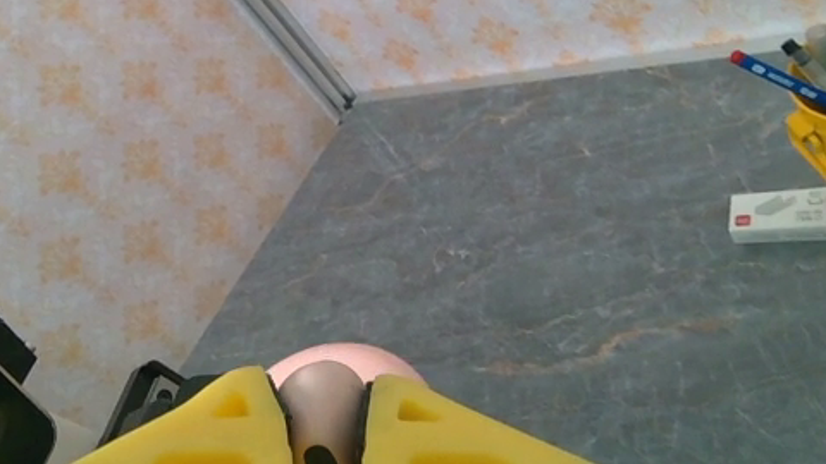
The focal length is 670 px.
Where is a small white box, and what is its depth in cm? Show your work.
Position in the image: (776, 215)
Edges: (781, 191), (783, 241)
Apparent size = √((783 − 781)² + (241 − 191)²) = 50 px
True size ≈ 3.2 cm
Distance from the camera = focal length × true size ÷ apparent size = 670 × 3.2 ÷ 50 = 42.9 cm
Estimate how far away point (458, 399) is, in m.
0.486
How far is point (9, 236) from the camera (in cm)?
69.6
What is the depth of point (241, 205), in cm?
88.0
